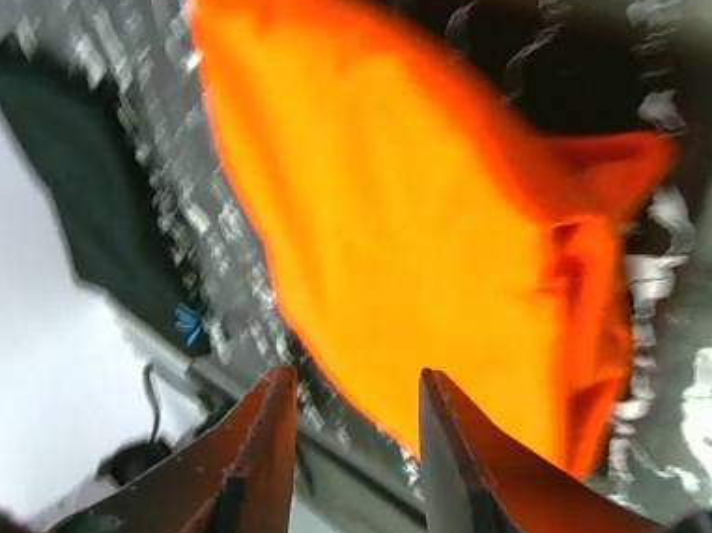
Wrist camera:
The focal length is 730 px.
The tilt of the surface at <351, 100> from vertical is 84°.
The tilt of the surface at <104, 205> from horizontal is 3°.
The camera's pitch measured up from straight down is 62°.
